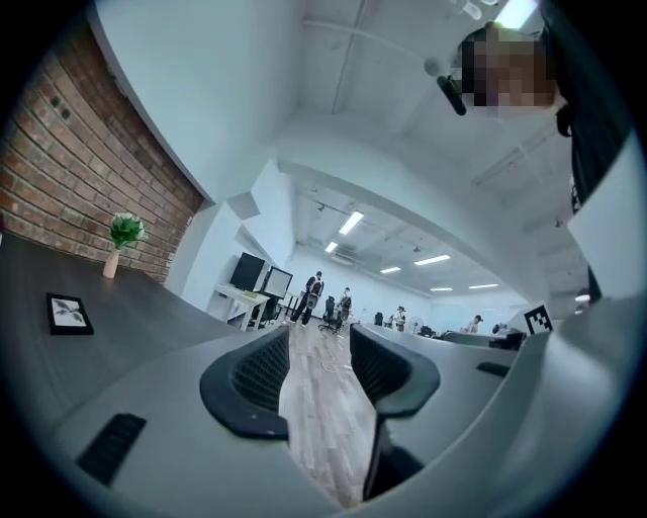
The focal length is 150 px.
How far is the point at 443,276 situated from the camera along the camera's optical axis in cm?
410.2

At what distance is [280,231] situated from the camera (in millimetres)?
3211

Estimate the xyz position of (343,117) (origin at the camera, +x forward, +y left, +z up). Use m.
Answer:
(1.594, -0.293, 1.779)

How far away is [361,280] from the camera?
4829mm

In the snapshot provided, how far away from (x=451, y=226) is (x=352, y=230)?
2.649 m

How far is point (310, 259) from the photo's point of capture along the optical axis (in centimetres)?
486.8

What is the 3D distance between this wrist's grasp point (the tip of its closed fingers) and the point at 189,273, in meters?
1.253

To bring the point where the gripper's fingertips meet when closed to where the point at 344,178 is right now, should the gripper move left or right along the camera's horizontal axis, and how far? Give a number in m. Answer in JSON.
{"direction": "right", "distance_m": 0.223}

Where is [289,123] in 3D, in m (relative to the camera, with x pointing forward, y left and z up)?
(1.465, 0.368, 1.538)

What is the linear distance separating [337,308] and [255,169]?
440.7 cm

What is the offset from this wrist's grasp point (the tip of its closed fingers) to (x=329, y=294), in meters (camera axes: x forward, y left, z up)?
(4.590, -0.251, -1.244)

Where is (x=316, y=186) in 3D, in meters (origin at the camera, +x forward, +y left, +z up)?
(2.977, 0.080, 1.378)

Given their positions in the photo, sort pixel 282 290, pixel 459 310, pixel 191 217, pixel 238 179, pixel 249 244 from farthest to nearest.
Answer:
pixel 459 310 > pixel 282 290 > pixel 249 244 > pixel 238 179 > pixel 191 217

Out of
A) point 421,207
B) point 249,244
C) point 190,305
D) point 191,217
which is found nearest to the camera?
point 190,305

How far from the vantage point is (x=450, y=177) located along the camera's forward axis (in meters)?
1.708

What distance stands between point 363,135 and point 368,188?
83.1 cm

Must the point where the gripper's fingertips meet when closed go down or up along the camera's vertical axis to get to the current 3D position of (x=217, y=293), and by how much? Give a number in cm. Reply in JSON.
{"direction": "down", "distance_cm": 44.3}

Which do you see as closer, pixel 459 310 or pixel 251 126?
pixel 251 126

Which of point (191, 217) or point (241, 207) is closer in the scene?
point (191, 217)

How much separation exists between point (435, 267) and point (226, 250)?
16.779ft

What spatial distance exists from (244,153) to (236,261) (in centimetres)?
137.2

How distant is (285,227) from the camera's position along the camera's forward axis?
3.495 metres

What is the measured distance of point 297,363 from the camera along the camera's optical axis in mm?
1950

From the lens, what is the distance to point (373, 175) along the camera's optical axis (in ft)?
4.810

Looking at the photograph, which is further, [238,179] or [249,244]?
[249,244]

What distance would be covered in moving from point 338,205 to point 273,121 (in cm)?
233.2

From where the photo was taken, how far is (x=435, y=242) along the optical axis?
10.349 ft
